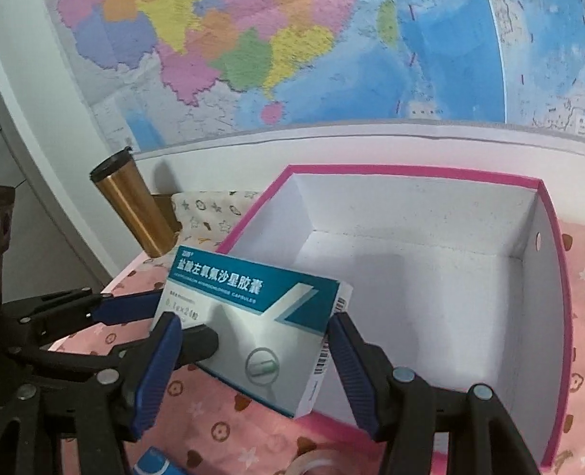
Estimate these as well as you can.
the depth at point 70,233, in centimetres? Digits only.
112.5
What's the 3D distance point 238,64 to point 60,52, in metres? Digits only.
0.551
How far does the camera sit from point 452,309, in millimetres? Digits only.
257
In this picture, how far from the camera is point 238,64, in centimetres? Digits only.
31.8
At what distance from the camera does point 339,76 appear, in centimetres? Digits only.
27.7
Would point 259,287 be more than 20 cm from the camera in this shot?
Nope.
